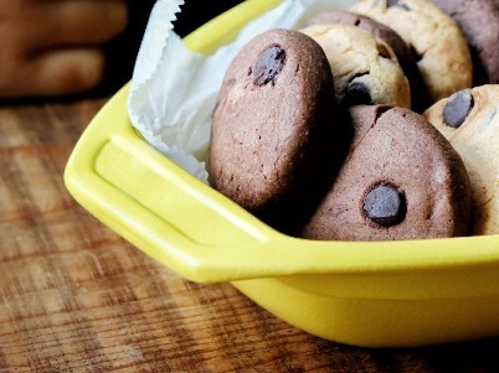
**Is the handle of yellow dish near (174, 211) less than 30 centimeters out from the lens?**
no

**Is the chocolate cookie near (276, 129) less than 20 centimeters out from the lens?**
no

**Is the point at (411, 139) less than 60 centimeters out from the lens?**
yes

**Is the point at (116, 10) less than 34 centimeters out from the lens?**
no

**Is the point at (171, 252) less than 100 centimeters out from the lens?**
yes

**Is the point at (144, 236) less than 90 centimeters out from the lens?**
yes

